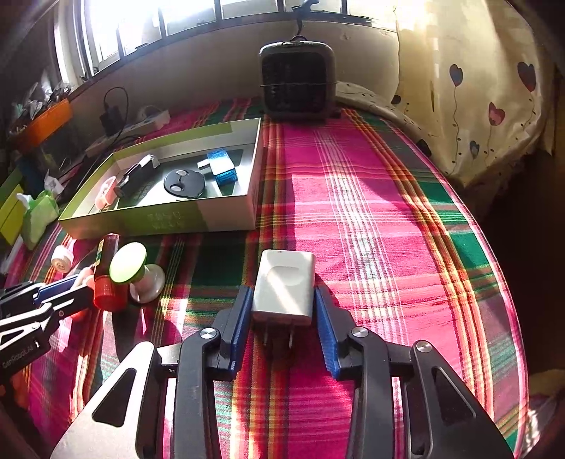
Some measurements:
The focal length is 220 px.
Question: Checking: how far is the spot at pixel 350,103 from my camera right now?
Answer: Roughly 352 mm from the viewpoint.

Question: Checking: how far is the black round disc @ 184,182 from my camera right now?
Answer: Roughly 186 mm from the viewpoint.

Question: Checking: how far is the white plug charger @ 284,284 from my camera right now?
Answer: Roughly 113 mm from the viewpoint.

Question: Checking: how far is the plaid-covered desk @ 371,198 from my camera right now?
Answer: Roughly 181 mm from the viewpoint.

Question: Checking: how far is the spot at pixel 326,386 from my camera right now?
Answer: Roughly 93 mm from the viewpoint.

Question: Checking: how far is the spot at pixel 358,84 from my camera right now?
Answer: Roughly 389 mm from the viewpoint.

